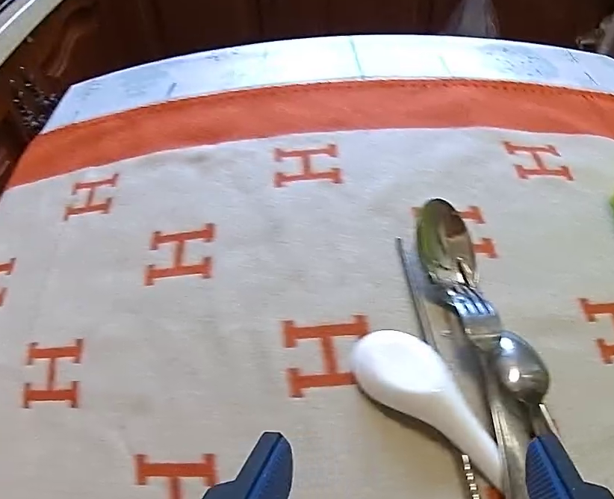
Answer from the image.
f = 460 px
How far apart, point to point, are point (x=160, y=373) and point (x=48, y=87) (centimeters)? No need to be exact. 59 cm
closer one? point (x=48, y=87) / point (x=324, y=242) point (x=324, y=242)
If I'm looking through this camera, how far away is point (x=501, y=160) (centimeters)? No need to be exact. 32 cm
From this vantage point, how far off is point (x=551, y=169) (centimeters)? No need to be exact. 31 cm
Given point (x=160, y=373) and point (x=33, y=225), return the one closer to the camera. point (x=160, y=373)
